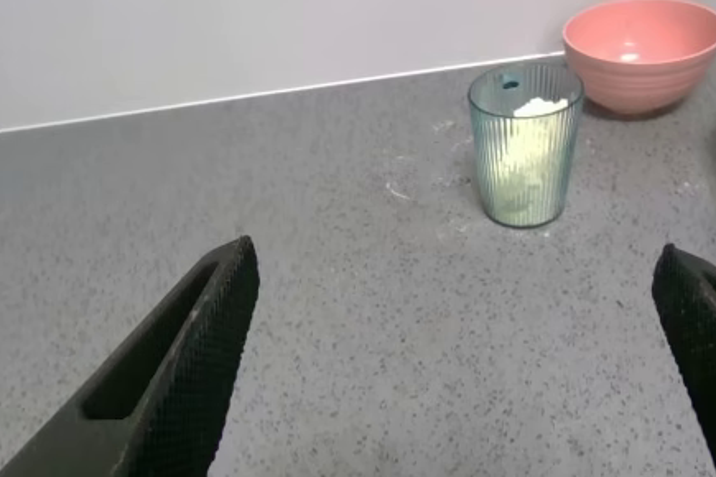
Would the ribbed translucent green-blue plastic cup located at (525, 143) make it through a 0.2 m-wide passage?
yes

